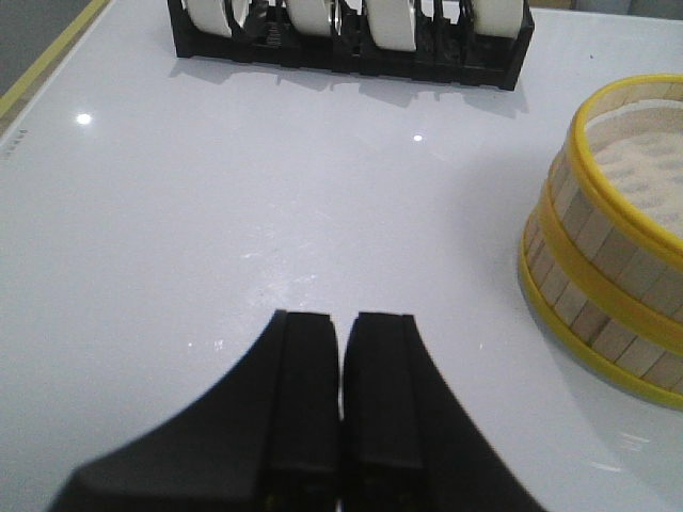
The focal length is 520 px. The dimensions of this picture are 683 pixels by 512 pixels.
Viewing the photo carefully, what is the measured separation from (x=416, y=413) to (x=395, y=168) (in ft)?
1.458

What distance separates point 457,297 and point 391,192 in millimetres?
126

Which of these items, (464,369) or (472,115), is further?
(472,115)

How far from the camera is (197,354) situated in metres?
0.369

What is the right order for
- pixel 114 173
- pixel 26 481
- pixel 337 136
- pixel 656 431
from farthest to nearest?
pixel 337 136 → pixel 114 173 → pixel 656 431 → pixel 26 481

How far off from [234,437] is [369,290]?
0.342m

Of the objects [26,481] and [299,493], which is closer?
[299,493]

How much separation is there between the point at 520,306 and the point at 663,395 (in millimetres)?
108

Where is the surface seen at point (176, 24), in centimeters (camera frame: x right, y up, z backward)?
(-19.2, 24.2, -61.1)

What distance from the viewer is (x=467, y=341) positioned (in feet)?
1.273

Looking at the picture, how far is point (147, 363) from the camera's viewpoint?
1.190 feet

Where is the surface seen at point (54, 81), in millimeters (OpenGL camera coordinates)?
(-317, 166, -583)

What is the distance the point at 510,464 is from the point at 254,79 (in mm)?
473

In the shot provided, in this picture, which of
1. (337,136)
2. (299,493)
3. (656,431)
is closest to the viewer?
(299,493)

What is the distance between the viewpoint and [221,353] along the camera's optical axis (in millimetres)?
370

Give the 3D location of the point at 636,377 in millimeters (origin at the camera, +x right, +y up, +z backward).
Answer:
(199, -98, -356)

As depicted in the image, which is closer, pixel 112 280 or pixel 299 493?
pixel 299 493

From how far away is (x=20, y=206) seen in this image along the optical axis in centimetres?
45.5

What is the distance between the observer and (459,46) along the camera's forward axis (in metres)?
0.642

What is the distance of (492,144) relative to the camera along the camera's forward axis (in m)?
0.551

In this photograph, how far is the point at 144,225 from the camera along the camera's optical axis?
0.447 m

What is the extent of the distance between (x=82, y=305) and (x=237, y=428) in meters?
0.363

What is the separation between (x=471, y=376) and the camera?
0.370 metres
